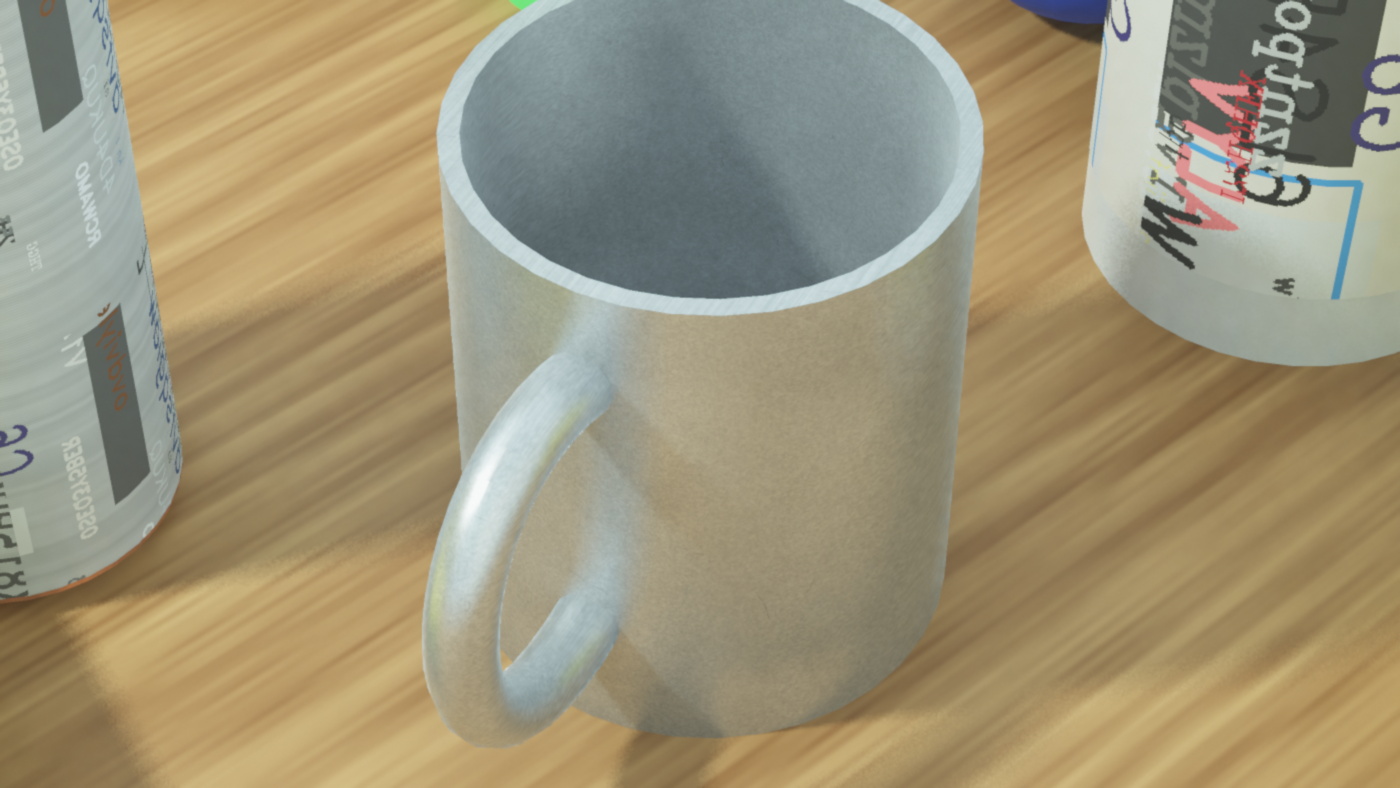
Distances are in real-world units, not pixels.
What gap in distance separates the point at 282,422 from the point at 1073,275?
0.442 ft

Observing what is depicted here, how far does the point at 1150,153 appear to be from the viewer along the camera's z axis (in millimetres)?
483

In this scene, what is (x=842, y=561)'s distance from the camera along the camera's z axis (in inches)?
16.57

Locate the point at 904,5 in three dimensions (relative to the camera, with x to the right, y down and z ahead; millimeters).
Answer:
(38, -72, 563)

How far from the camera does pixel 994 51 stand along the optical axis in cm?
55.3

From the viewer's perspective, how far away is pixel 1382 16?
445mm

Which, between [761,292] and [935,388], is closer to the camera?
[935,388]

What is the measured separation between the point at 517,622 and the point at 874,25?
0.330ft

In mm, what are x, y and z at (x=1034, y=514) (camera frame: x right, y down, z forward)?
(52, 19, 472)

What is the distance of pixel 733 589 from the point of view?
41.8 cm

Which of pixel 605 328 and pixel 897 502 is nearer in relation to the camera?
pixel 605 328

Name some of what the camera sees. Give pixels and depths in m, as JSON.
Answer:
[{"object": "mug", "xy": [696, 423], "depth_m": 0.394}]

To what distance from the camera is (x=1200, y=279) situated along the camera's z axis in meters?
0.490

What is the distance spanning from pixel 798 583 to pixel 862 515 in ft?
0.044

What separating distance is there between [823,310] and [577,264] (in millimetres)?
85

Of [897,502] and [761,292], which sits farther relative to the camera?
[761,292]

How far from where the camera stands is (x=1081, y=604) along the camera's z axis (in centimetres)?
45.9

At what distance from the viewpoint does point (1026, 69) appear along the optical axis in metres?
0.550
